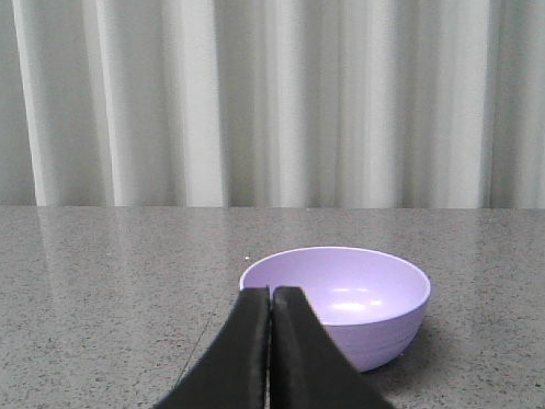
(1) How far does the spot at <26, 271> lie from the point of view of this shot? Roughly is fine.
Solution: The depth of the spot at <26, 271> is 590 mm.
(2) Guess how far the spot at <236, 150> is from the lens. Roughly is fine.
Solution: Looking through the camera, the spot at <236, 150> is about 808 mm away.
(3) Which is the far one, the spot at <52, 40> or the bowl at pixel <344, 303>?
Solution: Of the spot at <52, 40> and the bowl at pixel <344, 303>, the camera is farther from the spot at <52, 40>.
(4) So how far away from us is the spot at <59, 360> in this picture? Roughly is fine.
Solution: The spot at <59, 360> sits 415 mm from the camera.
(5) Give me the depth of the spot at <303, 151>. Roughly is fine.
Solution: In this image, the depth of the spot at <303, 151> is roughly 782 mm.
